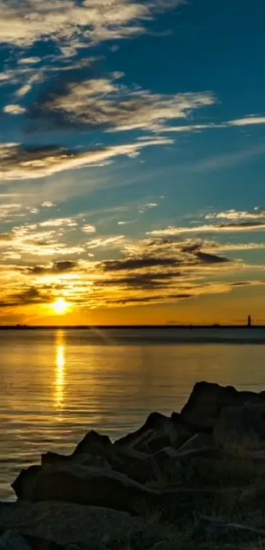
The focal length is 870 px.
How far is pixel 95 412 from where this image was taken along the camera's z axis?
1735 inches

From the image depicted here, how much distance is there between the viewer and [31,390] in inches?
2425

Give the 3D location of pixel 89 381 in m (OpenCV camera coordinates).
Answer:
(-3.45, 8.63, 70.12)

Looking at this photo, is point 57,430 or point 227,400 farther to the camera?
point 57,430

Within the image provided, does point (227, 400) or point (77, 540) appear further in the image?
point (227, 400)

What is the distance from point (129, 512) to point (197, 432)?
5.05 metres

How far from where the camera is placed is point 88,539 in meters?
12.4

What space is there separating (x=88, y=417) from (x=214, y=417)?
22.9 m

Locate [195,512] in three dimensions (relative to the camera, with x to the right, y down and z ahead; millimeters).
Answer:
(982, 3696, 13500)

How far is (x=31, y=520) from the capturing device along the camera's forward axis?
13.5 metres

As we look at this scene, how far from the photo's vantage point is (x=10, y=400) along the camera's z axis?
171 feet

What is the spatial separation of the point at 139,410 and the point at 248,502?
31.1 metres

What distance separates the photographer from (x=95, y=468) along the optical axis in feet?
48.7

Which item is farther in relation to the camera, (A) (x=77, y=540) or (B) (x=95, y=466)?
(B) (x=95, y=466)

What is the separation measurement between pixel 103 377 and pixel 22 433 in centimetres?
4144

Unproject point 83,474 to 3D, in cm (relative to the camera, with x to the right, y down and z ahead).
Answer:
(-84, 339, 1477)

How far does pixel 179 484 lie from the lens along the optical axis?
583 inches

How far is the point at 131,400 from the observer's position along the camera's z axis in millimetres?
51719

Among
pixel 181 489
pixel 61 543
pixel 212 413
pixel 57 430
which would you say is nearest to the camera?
pixel 61 543

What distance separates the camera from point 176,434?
59.7 ft

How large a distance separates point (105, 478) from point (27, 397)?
1623 inches

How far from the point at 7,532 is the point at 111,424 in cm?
2721

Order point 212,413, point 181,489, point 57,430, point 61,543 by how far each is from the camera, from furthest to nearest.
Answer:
point 57,430, point 212,413, point 181,489, point 61,543
